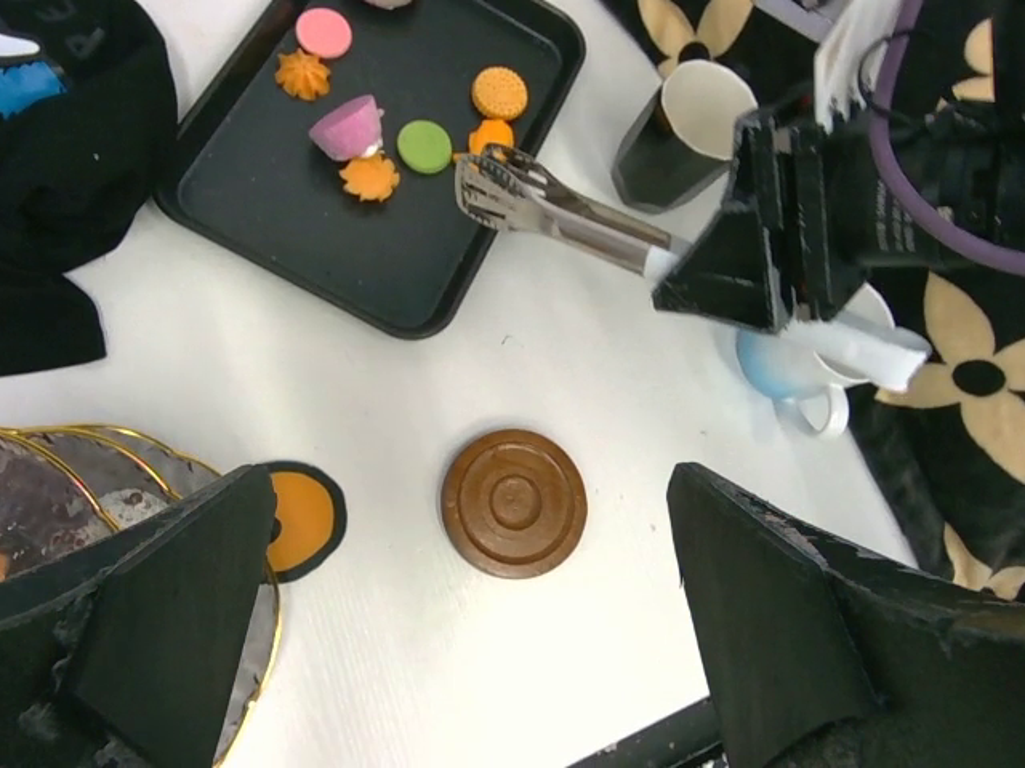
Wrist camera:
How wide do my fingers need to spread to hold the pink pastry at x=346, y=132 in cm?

5.1 centimeters

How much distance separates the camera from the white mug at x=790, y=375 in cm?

54.3 centimeters

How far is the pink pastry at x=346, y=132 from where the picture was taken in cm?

50.9 centimeters

